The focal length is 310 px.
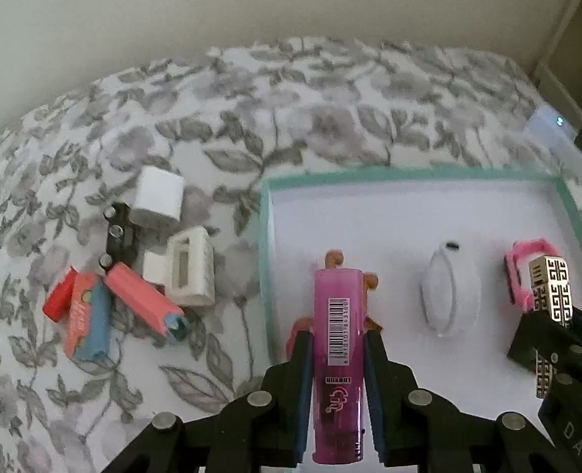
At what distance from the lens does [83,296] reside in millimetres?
209

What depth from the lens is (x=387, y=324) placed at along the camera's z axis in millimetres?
201

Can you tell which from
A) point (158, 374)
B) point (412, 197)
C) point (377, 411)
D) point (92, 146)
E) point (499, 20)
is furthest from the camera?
point (499, 20)

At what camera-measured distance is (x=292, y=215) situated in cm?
24.5

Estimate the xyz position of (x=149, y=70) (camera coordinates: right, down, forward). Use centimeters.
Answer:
(-21.6, -24.5, 37.7)

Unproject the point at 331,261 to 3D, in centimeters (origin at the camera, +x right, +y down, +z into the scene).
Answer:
(2.7, 1.7, 20.4)

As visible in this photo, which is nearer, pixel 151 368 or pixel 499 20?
pixel 151 368

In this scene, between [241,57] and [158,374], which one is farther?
[241,57]

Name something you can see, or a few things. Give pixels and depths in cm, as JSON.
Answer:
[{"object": "pink lighter", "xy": [338, 343], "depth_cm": 11.0}]

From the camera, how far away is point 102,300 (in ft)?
0.693

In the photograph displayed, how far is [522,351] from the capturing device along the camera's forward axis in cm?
17.2

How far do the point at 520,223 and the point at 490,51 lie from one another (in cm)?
38.8

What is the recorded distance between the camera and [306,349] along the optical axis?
0.342 feet

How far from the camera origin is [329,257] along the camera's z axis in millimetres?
206

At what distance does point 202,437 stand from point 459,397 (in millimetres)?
184

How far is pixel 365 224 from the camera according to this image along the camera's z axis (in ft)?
0.776

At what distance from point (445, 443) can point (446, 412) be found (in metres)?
0.011

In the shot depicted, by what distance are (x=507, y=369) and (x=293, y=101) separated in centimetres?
32.1
